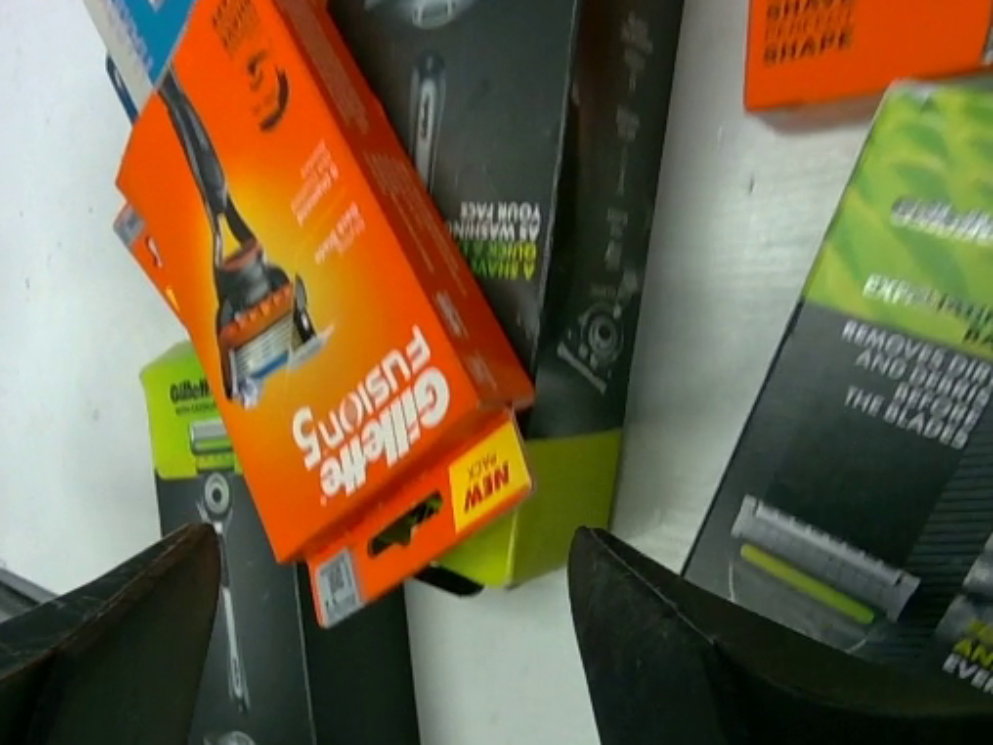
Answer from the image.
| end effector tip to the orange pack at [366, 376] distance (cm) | 7 |
